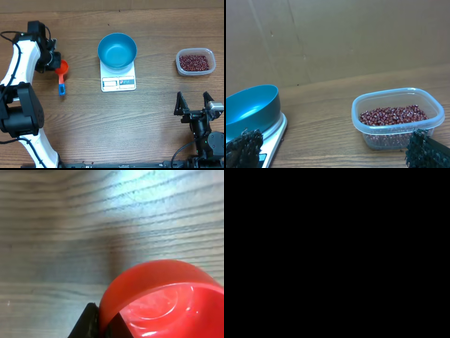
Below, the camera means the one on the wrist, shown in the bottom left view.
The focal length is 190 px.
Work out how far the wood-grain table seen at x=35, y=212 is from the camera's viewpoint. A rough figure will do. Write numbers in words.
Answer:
Fifteen centimetres
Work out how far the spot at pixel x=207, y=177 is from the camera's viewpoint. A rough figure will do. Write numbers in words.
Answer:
Fifteen centimetres
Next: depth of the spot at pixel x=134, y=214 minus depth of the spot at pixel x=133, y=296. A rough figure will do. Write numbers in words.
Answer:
Eight centimetres
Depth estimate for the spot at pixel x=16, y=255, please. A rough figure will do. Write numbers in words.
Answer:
Sixteen centimetres
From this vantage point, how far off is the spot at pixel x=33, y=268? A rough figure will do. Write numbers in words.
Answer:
Seventeen centimetres
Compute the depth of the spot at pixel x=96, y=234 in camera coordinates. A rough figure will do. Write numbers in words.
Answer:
Sixteen centimetres
